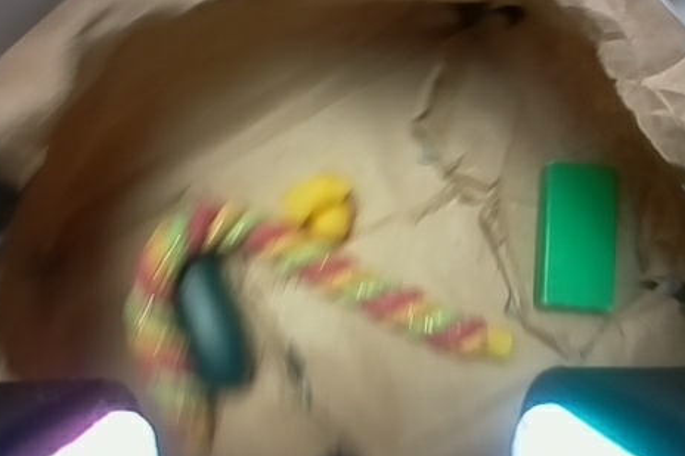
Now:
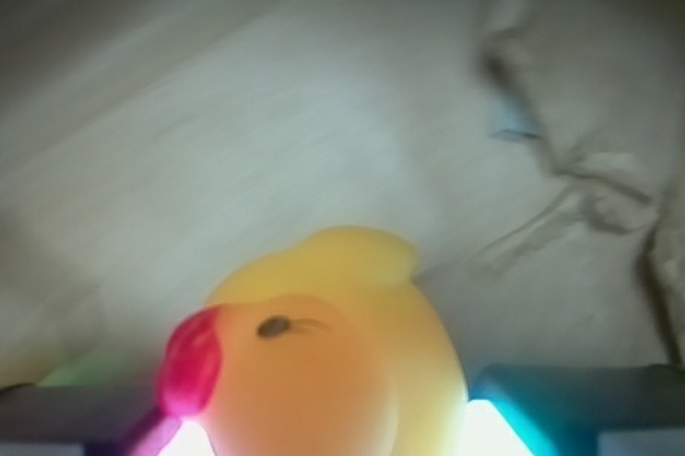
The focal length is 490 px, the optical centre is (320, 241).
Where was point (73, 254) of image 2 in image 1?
[238, 197]
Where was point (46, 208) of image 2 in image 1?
[229, 178]
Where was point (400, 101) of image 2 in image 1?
[378, 142]
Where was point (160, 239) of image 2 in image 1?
[274, 193]
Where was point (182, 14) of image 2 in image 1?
[290, 102]
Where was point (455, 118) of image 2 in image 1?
[401, 150]
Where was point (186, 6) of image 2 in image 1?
[292, 99]
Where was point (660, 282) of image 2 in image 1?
[490, 226]
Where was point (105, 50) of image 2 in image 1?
[257, 115]
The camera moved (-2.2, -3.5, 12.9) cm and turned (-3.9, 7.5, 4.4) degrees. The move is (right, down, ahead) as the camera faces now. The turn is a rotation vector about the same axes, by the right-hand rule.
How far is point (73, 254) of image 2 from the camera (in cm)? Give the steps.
Same point in image 1: (238, 197)
Lens distortion: small
With the camera's turn undone = (238, 197) rotated by (3.9, -7.5, -4.4) degrees = (165, 170)
Shift in x = 165 − 73 = 92 px
Pixels from centre = 165 − 320 = -155 px
Depth = (focal length × move right − pixels from centre × move ahead) ÷ shift = (490 × (-2.2) − (-155) × 12.9) ÷ 92 = (-1078 − (-1999.5)) ÷ 92 = 921.5 ÷ 92 = 10.0 cm
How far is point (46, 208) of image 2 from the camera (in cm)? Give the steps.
Same point in image 1: (229, 178)
Lens distortion: small
With the camera's turn undone = (229, 178) rotated by (3.9, -7.5, -4.4) degrees = (153, 151)
Shift in x = 153 − 46 = 107 px
Pixels from centre = 153 − 320 = -167 px
Depth = (focal length × move right − pixels from centre × move ahead) ÷ shift = (490 × (-2.2) − (-167) × 12.9) ÷ 107 = (-1078 − (-2154.3)) ÷ 107 = 1076.3 ÷ 107 = 10.1 cm
